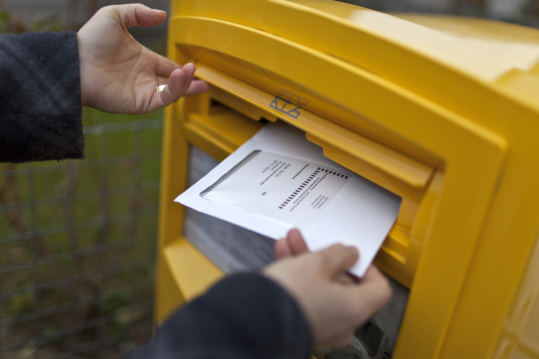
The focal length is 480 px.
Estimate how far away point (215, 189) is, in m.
0.525
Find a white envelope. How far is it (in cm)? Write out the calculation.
Position in the image: (296, 195)
Edges: (212, 171), (394, 221)
Apparent size = √((394 - 212)² + (221 - 171)²) = 189 px
True size ≈ 20.4 cm
Distance from the camera = focal length · true size / apparent size = 480 · 20.4 / 189 = 51.8 cm
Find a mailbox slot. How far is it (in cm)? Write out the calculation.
Position in the image: (337, 143)
Edges: (197, 75), (416, 213)
Apparent size = √((416 - 197)² + (213 - 75)²) = 259 px
True size ≈ 28.3 cm
Distance from the camera = focal length · true size / apparent size = 480 · 28.3 / 259 = 52.4 cm
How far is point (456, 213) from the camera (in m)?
0.428
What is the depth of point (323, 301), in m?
0.427
